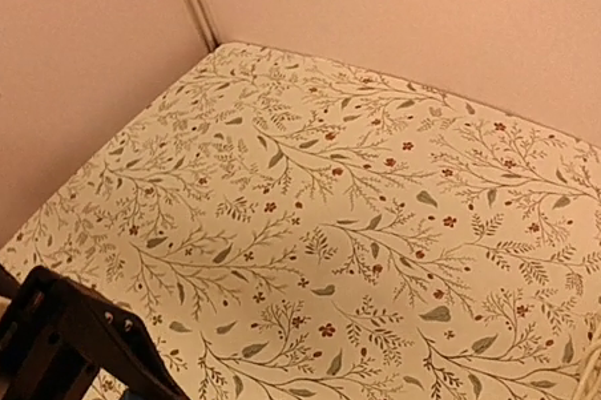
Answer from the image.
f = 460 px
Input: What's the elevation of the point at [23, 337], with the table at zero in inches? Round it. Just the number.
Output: 12
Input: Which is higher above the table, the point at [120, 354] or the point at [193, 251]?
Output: point at [120, 354]
